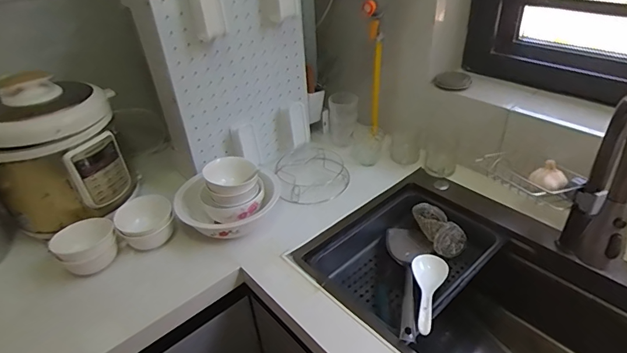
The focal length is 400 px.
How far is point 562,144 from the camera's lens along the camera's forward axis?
1123 millimetres

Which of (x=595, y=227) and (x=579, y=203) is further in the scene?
(x=579, y=203)

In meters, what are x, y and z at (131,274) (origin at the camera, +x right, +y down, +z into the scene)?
(-0.395, 0.213, 0.878)

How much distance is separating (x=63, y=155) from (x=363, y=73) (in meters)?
0.727

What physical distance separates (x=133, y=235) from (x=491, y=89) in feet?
2.843

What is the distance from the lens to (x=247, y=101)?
3.188ft

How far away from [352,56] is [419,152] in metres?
0.310

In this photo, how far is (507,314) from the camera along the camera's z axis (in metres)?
0.917

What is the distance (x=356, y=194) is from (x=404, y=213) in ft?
0.414

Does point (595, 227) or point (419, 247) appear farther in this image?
point (419, 247)

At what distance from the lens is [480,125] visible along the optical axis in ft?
3.228

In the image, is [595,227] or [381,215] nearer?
[595,227]

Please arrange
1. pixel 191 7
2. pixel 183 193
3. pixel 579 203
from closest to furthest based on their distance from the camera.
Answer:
pixel 579 203 < pixel 191 7 < pixel 183 193

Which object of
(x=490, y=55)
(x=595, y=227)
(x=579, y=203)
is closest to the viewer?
(x=595, y=227)

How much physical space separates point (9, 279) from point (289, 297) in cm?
60.2

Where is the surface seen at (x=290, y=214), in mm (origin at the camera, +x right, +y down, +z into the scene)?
(-51, 84, 898)

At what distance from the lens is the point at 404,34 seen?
3.344 feet

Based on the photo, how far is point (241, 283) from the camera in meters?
0.812

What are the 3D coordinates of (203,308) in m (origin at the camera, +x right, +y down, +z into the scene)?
(-0.209, 0.252, 0.769)

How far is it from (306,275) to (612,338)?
0.771m

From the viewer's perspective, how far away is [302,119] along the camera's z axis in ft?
3.437

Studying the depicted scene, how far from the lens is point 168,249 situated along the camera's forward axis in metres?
0.872

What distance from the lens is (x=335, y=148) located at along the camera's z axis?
1134 mm
